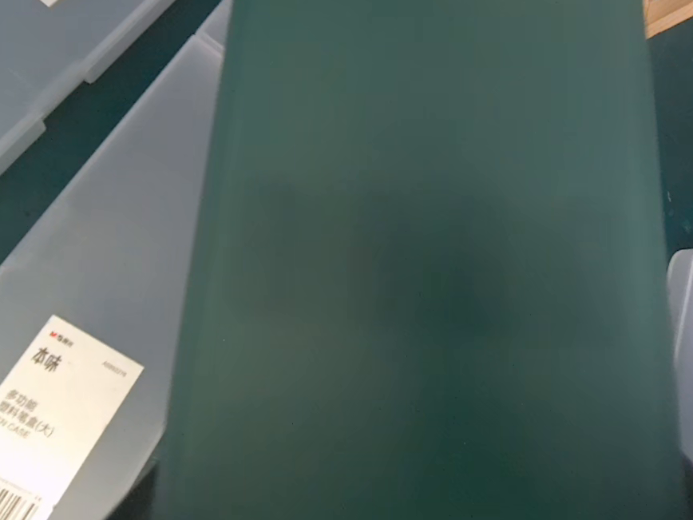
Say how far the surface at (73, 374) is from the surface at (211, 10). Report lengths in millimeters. They're about 148 mm apart.
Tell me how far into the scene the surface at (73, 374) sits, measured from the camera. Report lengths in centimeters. It's about 19.1 cm away.
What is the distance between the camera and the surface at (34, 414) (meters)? I'd estimate 0.187 m.
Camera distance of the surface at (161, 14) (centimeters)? The surface at (161, 14) sits about 22.8 cm away.
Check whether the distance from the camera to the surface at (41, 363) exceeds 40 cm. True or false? False.
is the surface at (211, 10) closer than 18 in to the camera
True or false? True.
